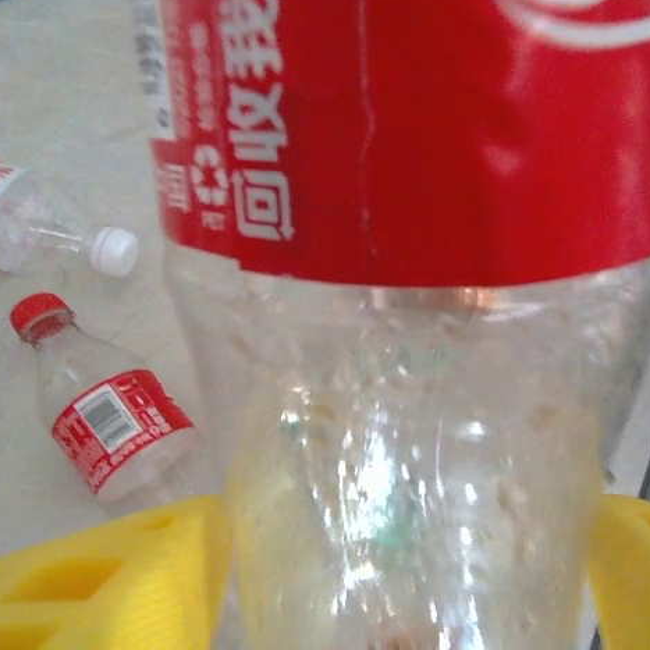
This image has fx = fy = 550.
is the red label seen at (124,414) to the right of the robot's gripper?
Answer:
No
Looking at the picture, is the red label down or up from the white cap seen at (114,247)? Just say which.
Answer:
down
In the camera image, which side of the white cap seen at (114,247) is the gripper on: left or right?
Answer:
right
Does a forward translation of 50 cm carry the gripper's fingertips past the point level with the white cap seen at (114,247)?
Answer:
Yes
